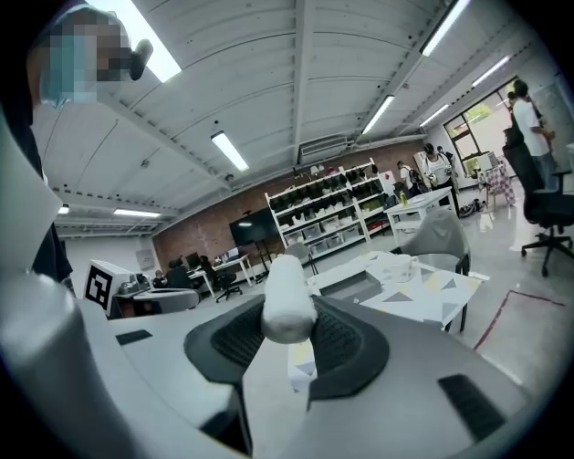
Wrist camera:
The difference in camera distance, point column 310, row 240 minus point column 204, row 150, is 3.5 feet.
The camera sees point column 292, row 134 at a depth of 8.9 feet.
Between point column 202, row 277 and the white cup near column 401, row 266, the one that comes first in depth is the white cup near column 401, row 266.
